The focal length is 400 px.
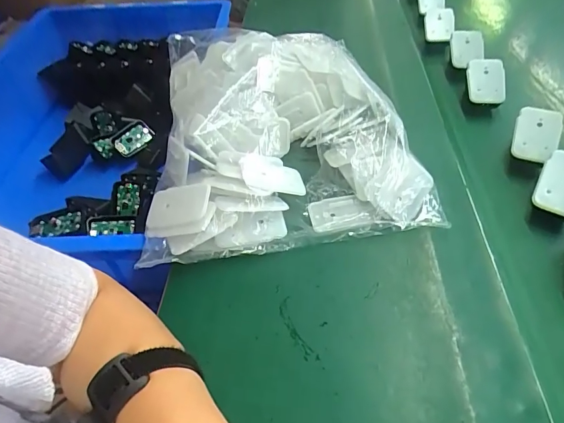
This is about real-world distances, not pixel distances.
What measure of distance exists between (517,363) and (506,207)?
164mm

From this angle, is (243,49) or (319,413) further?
(243,49)

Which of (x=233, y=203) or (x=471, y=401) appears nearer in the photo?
(x=471, y=401)

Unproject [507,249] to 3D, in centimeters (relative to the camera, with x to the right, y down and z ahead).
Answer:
(20.9, 3.5, 37.2)

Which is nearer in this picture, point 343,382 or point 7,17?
point 343,382

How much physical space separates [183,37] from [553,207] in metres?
0.478

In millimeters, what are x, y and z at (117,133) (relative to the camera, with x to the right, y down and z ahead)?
(-272, -129, 664)

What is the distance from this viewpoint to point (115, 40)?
2.568ft

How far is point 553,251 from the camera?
1.183 feet

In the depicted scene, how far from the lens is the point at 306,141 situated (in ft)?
1.531

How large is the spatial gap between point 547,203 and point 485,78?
0.617ft

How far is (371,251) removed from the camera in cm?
37.0

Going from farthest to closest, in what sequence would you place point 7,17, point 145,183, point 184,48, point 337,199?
point 7,17 > point 145,183 > point 184,48 > point 337,199

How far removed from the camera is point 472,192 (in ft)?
1.387

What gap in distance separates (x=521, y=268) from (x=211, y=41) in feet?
1.428

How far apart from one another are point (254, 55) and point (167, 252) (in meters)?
0.249

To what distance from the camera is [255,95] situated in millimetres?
454

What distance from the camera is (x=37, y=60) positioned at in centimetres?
73.1

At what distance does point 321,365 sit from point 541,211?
0.254 m

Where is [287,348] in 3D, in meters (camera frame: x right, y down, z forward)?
(0.005, 0.110, 0.323)

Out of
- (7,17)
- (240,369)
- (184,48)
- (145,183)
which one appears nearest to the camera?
(240,369)

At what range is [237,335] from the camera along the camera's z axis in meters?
0.338

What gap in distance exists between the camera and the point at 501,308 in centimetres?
31.9
